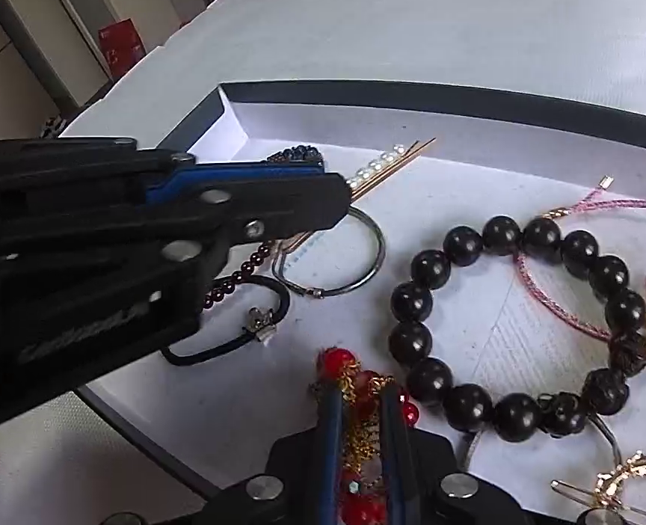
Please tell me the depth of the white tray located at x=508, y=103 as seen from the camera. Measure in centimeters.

Around 16.3 centimeters.

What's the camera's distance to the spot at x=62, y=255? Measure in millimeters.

Its depth is about 78 millimeters.

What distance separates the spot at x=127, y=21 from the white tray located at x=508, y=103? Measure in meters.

About 2.197 meters.

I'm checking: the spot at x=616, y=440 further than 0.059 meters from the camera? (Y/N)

Y

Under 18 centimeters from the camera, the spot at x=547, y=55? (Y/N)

N

